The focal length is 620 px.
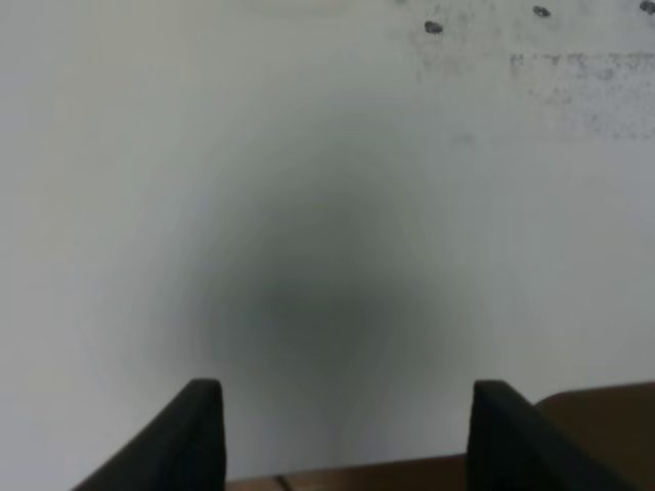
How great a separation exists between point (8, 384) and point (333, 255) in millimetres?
175

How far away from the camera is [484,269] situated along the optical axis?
34.3cm

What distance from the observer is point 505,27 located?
0.389 meters

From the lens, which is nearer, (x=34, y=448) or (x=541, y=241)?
(x=34, y=448)

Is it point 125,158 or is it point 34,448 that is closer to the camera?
point 34,448

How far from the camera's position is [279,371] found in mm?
319

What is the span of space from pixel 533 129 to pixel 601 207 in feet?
0.195

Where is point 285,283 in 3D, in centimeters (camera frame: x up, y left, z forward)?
(-1.9, 2.6, 33.4)

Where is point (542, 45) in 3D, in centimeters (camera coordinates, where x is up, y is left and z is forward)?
(12.6, -12.9, 38.6)

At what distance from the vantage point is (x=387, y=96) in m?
0.371

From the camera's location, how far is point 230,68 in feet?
1.217

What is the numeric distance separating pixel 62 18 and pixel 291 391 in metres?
0.258

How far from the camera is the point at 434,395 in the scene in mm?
321

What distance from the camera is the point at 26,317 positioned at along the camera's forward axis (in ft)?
1.051

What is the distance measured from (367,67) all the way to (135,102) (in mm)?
138

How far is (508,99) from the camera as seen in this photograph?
374mm

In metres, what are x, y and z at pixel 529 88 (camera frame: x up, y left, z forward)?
(0.097, -0.118, 0.377)

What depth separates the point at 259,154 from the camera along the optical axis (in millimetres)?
355

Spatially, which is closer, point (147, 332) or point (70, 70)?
point (147, 332)

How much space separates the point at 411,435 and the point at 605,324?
0.121 m

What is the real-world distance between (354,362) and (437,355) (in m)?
0.044
